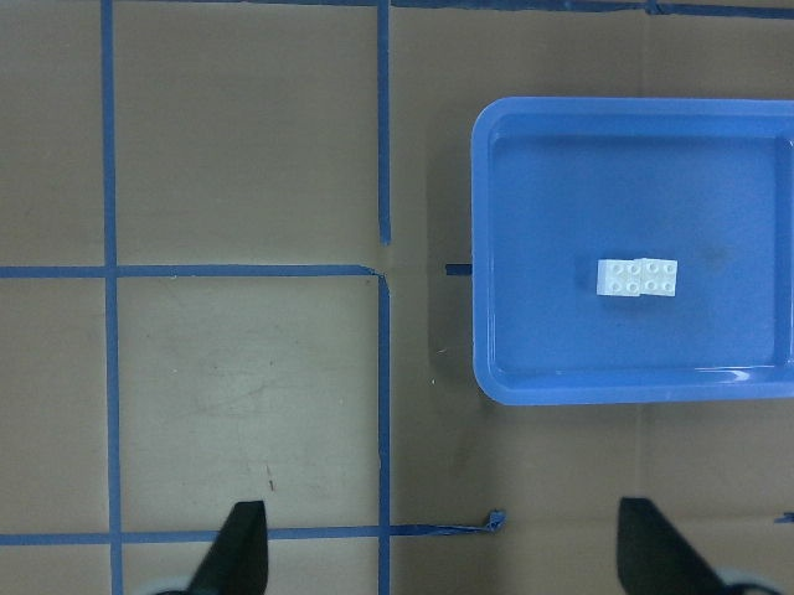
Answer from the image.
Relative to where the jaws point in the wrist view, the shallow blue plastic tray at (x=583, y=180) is 0.125 metres up.
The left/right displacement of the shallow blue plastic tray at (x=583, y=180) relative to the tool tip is 0.153 metres to the right.
